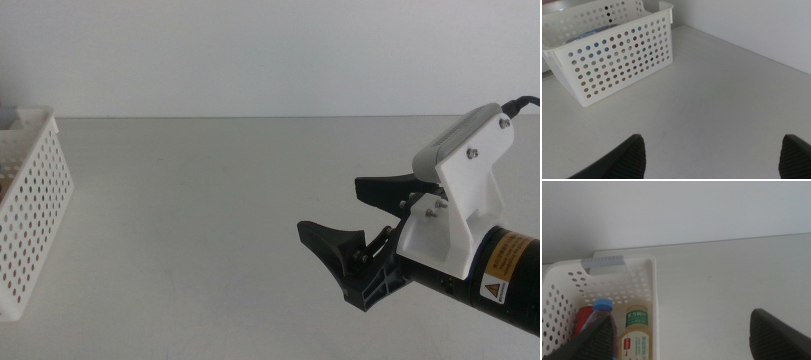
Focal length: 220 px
[request] In image terms, is the dustbin at pixel (616, 54) left of the end effector? Write 1 for yes and 0 for no.
[reply] 1
[request] i need the depth for the dustbin at pixel (616, 54)
Round it.
[reply] around 45 centimetres
